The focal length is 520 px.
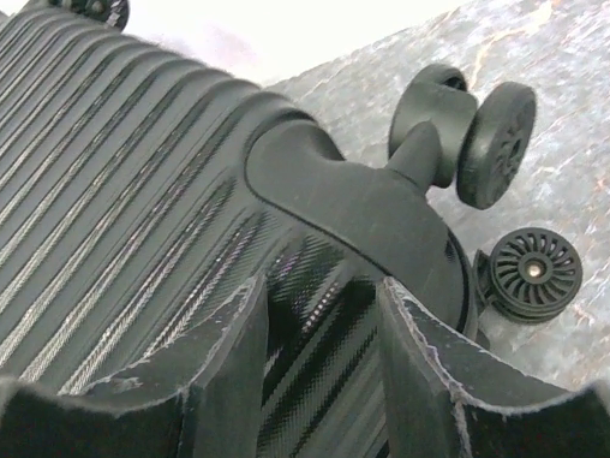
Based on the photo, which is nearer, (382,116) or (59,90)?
(59,90)

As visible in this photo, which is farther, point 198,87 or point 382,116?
point 382,116

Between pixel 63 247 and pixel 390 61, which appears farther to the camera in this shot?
pixel 390 61

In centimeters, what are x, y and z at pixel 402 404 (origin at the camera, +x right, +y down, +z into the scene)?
(1.8, 3.3, 9.6)

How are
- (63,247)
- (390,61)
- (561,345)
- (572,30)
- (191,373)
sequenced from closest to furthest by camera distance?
(191,373) → (63,247) → (561,345) → (572,30) → (390,61)

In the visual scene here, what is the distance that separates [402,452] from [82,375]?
0.582 feet

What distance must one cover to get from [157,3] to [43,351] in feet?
1.20

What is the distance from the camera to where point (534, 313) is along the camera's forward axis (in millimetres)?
305

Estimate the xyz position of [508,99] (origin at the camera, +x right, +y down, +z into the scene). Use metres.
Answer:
(0.104, -0.066, 0.261)

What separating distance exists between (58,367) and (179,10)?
0.38 meters

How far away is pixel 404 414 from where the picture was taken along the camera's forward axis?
0.307 feet

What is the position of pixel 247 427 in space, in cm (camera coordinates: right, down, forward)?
(-1.2, 4.1, 10.7)

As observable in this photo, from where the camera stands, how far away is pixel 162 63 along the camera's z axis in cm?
29.5

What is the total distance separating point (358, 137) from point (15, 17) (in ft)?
0.88

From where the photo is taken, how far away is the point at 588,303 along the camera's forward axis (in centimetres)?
30.9

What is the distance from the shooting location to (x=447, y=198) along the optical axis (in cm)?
38.4

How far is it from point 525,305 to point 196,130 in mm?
213

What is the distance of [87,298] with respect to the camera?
0.25 m

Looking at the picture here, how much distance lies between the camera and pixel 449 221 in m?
0.37

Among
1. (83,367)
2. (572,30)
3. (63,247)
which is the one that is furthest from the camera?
(572,30)

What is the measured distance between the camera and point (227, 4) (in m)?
0.49

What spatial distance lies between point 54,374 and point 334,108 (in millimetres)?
331

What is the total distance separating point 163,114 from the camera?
0.912 feet
